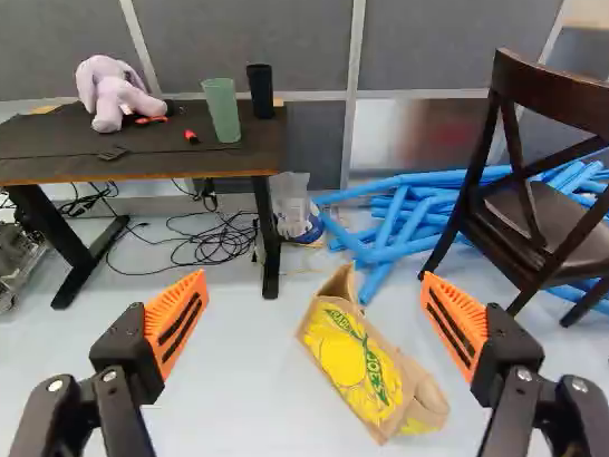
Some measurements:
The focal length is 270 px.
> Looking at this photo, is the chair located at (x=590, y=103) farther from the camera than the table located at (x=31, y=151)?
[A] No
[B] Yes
[A]
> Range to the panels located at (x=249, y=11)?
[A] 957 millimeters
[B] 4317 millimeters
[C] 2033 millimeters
[A]
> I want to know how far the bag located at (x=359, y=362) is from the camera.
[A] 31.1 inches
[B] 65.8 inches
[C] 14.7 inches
[A]
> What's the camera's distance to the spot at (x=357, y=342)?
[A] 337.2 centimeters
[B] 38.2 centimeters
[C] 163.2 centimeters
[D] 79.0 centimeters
[D]
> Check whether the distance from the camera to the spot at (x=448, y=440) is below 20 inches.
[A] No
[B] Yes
[A]
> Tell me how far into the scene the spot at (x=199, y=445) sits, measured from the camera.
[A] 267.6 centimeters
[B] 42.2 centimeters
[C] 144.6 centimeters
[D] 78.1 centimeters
[D]
